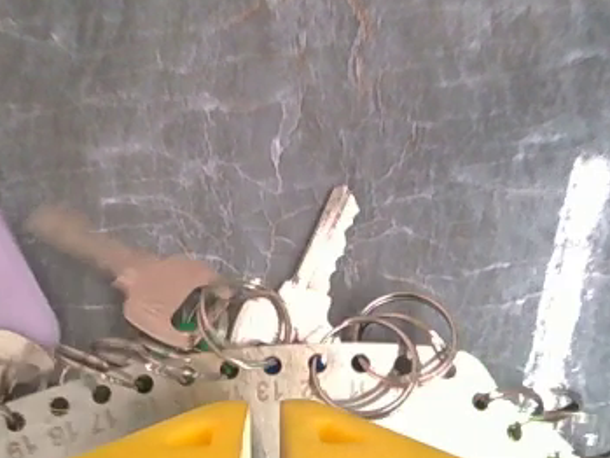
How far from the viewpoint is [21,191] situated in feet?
0.56

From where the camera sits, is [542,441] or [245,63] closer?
[542,441]

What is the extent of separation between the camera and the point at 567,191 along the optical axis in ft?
0.59

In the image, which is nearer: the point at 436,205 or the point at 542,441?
the point at 542,441

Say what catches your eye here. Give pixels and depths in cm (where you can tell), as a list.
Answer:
- keys [163,292]: 16.8 cm
- keyring [55,430]

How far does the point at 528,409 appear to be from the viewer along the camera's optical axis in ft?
0.56

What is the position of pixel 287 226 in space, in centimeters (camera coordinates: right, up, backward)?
(-0.5, 0.1, -17.4)

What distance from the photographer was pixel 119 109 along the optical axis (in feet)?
0.58

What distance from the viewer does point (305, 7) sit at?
18.5 centimetres

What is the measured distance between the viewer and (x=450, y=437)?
15.3 centimetres

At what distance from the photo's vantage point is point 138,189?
0.570ft

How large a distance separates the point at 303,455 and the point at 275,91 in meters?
0.12

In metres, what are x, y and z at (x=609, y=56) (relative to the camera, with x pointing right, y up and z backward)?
(0.082, 0.047, -0.188)

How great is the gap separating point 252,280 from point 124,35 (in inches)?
2.94

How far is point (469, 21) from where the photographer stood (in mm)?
187

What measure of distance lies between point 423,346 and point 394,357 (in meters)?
0.01

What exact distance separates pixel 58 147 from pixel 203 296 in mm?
55

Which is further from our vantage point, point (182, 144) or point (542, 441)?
point (182, 144)
